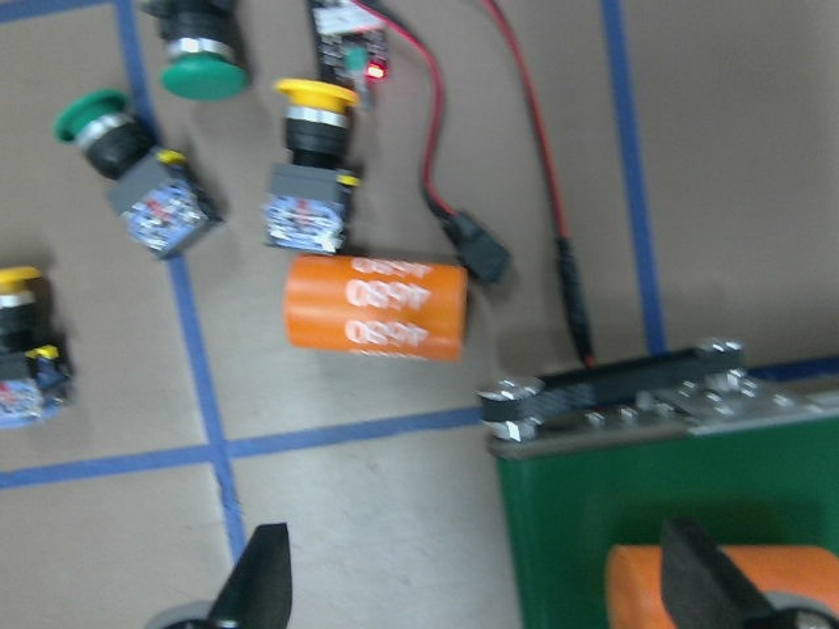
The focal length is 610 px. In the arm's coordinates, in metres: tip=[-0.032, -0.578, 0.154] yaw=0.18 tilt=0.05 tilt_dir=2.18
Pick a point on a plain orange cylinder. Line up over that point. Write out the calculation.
Plain orange cylinder: pixel (800, 570)
Where the gripper would land: (456, 405)
Offset right in the image ≈ 0.129 m
Offset up in the image ≈ -0.047 m
Image right, in the arm's axes = (cos(yaw), sin(yaw)) = (cos(0.18), sin(0.18)) = (0.984, 0.179)
Image up, in the arm's axes = (-sin(yaw), cos(yaw)) = (-0.179, 0.984)
Move = offset right * image right + offset up * image up = 0.129 * (0.984, 0.179) + (-0.047) * (-0.179, 0.984) = (0.135, -0.023) m
Goal = tip + move = (-0.032, -0.578) + (0.135, -0.023) = (0.103, -0.601) m
Distance to move = sqrt(0.135^2 + (-0.023)^2) = 0.137 m
Lined up before moving (within 0.02 m)? 0.137 >= 0.02, so no
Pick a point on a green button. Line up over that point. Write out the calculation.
Green button: pixel (199, 77)
Where the gripper would land: (456, 405)
Offset right in the image ≈ -0.115 m
Offset up in the image ≈ 0.160 m
Image right, in the arm's axes = (cos(yaw), sin(yaw)) = (cos(0.18), sin(0.18)) = (0.984, 0.179)
Image up, in the arm's axes = (-sin(yaw), cos(yaw)) = (-0.179, 0.984)
Move = offset right * image right + offset up * image up = -0.115 * (0.984, 0.179) + 0.160 * (-0.179, 0.984) = (-0.142, 0.137) m
Goal = tip + move = (-0.032, -0.578) + (-0.142, 0.137) = (-0.174, -0.441) m
Distance to move = sqrt((-0.142)^2 + 0.137^2) = 0.197 m
Lined up before moving (within 0.02 m)? 0.197 >= 0.02, so no
